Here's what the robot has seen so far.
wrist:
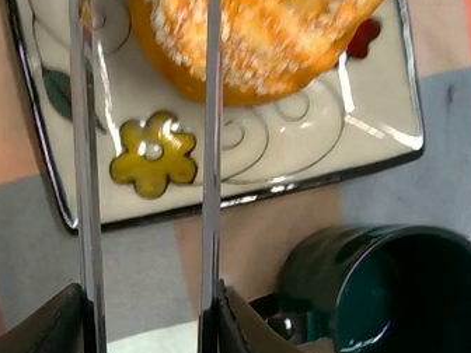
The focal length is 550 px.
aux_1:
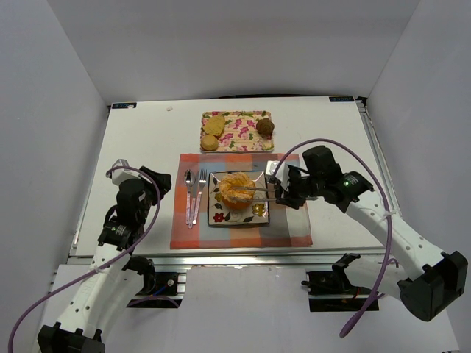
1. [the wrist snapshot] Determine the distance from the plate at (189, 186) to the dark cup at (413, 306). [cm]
14.6
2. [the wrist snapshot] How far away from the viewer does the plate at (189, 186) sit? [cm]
30.3
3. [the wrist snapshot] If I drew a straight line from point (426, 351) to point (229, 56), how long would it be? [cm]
18.8
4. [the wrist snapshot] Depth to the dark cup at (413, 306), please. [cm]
32.3
